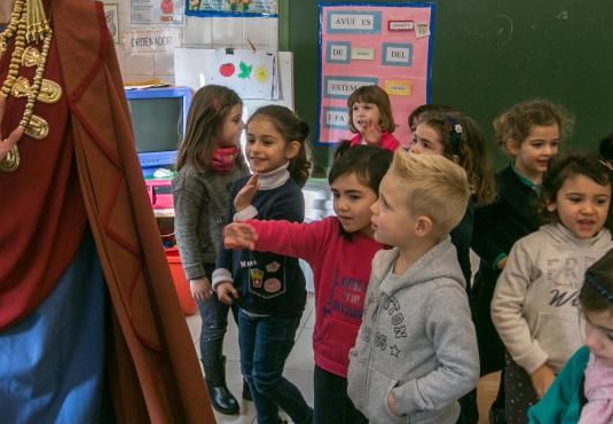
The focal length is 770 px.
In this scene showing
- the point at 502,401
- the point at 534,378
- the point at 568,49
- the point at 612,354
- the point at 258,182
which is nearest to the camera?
the point at 612,354

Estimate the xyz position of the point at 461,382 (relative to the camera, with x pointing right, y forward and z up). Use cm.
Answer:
(31, 156, -34)

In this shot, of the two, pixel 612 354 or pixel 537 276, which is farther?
pixel 537 276

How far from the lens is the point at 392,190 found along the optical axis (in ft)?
5.43

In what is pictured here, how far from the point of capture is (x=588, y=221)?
1.92 meters

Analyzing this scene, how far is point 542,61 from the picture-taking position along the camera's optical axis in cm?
356

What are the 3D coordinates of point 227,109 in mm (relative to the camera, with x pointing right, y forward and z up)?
(-253, 2481, 329)

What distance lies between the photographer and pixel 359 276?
1.92 metres

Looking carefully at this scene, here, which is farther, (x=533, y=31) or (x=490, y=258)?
(x=533, y=31)

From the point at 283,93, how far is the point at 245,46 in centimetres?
31

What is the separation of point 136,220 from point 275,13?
2.12 m

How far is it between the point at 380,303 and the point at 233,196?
2.83ft

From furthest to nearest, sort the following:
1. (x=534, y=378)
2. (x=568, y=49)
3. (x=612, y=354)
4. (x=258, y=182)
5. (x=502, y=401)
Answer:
(x=568, y=49), (x=502, y=401), (x=258, y=182), (x=534, y=378), (x=612, y=354)

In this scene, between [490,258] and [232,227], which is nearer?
[232,227]

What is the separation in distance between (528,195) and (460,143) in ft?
1.13

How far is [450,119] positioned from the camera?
265 cm

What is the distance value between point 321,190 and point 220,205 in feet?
4.74

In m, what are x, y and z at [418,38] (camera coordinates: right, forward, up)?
(0.54, 3.68, 0.83)

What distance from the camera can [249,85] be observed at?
3942mm

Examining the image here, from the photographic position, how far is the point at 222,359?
2.84 meters

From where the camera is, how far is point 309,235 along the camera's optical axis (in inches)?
78.5

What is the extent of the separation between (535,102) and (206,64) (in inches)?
80.0

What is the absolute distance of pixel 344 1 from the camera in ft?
12.3
